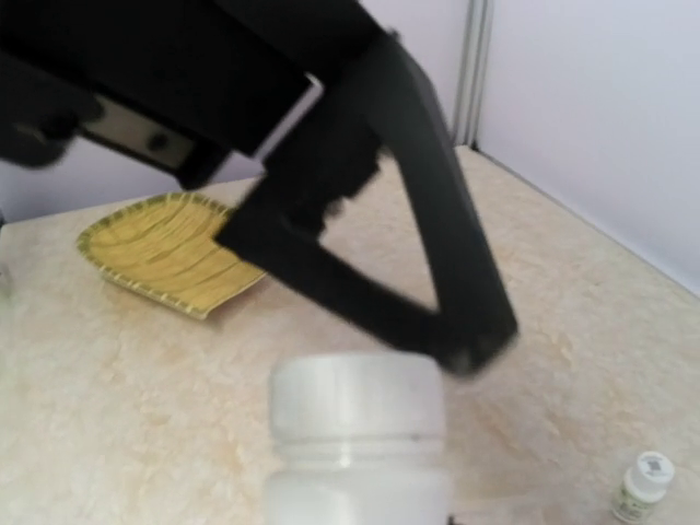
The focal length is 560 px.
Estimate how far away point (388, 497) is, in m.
0.07
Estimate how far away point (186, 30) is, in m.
0.11
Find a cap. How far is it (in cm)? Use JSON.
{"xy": [341, 396], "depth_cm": 7.9}
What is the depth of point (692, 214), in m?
0.59
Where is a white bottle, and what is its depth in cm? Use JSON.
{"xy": [358, 418], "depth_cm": 7.8}
